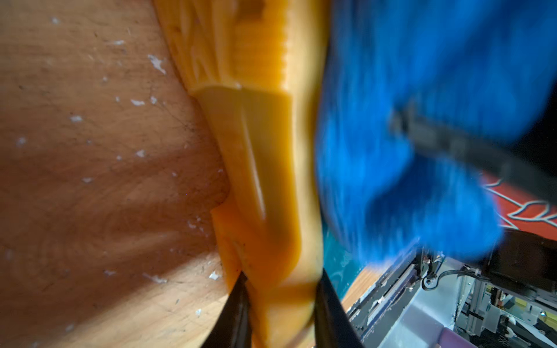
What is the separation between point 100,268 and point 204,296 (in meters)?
0.054

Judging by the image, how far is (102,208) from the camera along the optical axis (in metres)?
0.082

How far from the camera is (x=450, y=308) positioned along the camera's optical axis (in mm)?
596

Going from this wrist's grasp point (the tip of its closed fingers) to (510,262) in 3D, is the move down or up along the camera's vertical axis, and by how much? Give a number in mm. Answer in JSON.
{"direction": "down", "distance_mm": 79}

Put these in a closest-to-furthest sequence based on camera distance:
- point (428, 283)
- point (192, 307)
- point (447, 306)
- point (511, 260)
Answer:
point (192, 307) → point (511, 260) → point (428, 283) → point (447, 306)

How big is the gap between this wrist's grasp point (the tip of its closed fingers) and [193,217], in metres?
0.055

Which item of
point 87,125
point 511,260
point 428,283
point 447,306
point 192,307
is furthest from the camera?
point 447,306

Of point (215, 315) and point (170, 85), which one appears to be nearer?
point (170, 85)

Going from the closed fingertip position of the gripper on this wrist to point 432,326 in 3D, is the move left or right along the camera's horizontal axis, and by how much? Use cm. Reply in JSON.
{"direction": "right", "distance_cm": 37.7}

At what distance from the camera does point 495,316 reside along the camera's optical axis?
0.913 metres

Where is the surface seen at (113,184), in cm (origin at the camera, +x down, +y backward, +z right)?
(0.6, -8.3, -7.1)

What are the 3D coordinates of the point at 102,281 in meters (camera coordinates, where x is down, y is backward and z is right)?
(0.046, -0.086, -0.078)

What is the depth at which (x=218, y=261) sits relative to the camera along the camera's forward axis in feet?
0.382

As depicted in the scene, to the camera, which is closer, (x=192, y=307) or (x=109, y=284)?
(x=109, y=284)

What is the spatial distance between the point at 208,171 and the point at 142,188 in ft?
0.099

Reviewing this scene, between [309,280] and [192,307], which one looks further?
[192,307]

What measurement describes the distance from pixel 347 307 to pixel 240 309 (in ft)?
0.637

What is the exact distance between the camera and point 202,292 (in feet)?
0.373

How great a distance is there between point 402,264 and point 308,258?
0.308 m

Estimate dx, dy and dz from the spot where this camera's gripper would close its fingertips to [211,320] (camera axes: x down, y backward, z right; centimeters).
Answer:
(3.6, -2.4, -4.3)

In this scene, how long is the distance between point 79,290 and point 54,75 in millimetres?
79

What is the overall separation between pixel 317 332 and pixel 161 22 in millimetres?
140

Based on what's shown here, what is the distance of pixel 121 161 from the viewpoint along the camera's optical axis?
0.273ft

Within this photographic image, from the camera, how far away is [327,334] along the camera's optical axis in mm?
67

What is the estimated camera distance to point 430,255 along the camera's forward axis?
34.1 centimetres

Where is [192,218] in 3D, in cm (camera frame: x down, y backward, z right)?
(2.5, -10.4, -4.7)

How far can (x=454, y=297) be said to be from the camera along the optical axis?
611 millimetres
